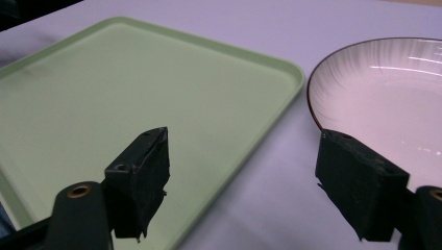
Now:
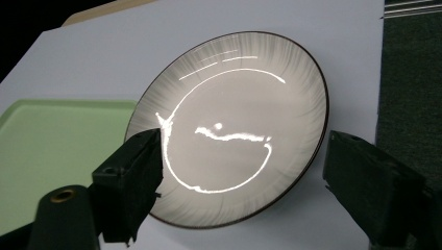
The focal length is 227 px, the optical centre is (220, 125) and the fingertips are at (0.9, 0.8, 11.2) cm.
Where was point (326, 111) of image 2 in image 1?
out of view
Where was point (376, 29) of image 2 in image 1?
out of view
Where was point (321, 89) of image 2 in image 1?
out of view
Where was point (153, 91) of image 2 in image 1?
[334, 60]
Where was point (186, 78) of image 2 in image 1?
[365, 63]
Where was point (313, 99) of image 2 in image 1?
out of view
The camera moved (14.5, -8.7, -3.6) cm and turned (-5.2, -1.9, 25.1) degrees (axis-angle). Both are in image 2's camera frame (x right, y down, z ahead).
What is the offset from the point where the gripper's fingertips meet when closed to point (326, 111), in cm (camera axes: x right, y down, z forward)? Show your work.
Same point in image 1: out of view, so can't triangulate
Estimated depth ≈ 14.5 cm
Right of the camera = (x - centre x) * depth / focal length = (326 - 220) * 14.5 / 227 = 6.8 cm
Down from the camera = (y - centre y) * depth / focal length = (111 - 125) * 14.5 / 227 = -0.9 cm
From the fingertips = (right, down, depth) - fingertips = (6.8, -0.9, 14.5) - (0.9, 0.8, 11.2) = (5.9, -1.7, 3.3) cm
Would the fingertips close on that exact spot? no
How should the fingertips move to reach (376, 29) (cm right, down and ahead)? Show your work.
Same point in image 1: out of view, so can't triangulate
Estimated depth ≈ 19.6 cm
Right of the camera ≈ 13.7 cm
Down from the camera ≈ -8.4 cm
From the fingertips = (right, down, depth) - fingertips = (13.7, -8.4, 19.6) - (0.9, 0.8, 11.2) = (12.8, -9.2, 8.4) cm
Would the fingertips close on that exact spot? no
